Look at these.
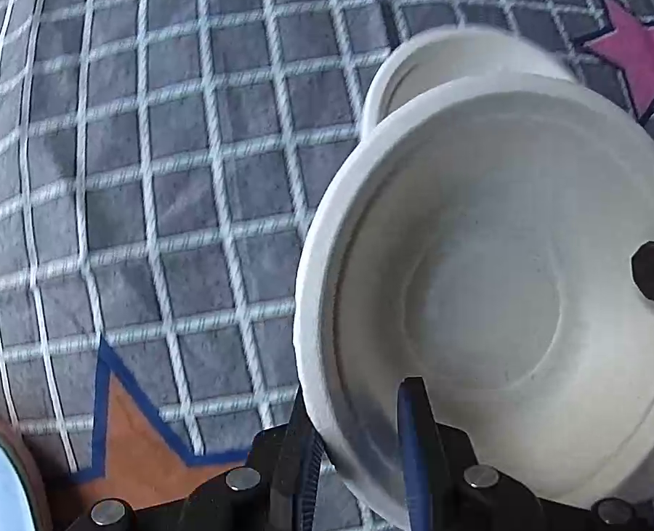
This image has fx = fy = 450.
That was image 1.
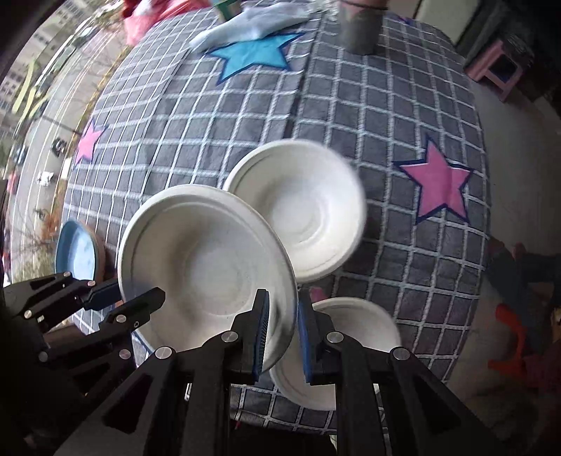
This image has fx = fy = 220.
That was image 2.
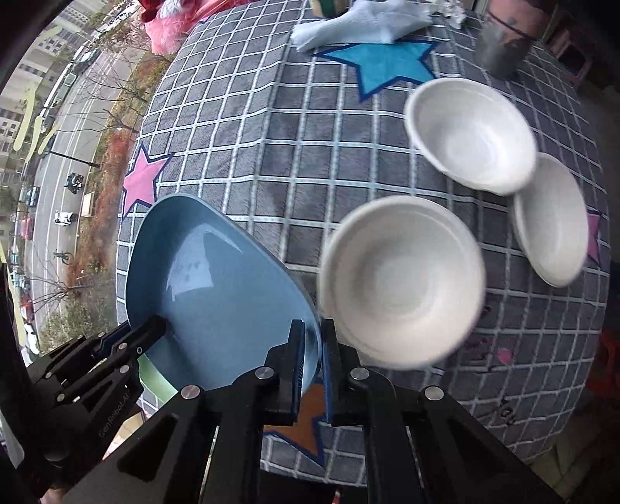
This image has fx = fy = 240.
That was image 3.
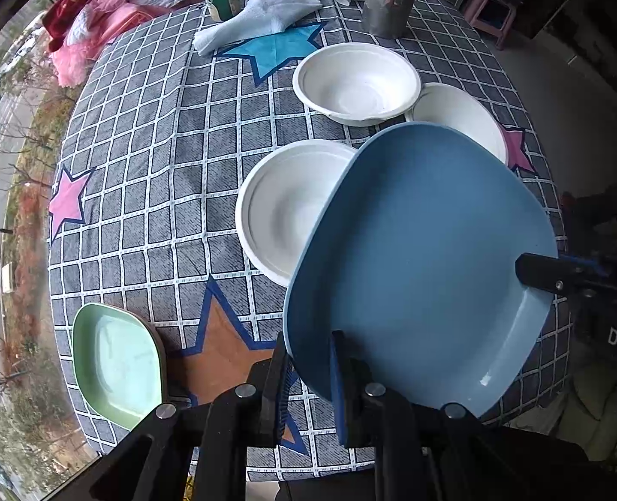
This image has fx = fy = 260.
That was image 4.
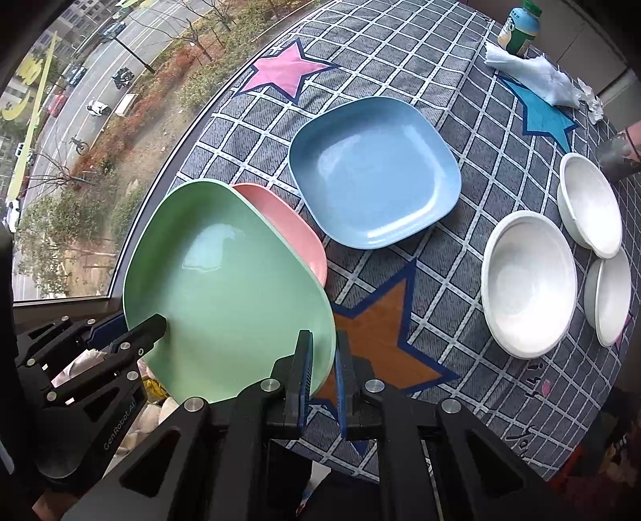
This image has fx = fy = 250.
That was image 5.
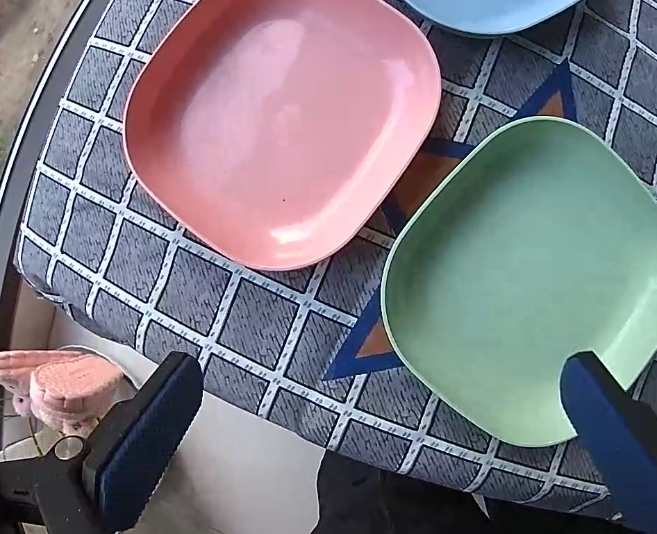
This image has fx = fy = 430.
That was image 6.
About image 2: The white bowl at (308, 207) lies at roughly 8.7 in from the camera.
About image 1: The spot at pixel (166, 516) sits 2.7 in from the camera.
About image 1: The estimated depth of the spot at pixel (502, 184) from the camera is 4.8 in.
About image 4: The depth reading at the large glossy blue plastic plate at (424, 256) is 4.7 in.
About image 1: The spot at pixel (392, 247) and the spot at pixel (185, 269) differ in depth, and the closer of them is the spot at pixel (392, 247).
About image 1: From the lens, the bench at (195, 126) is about 8.9 in away.
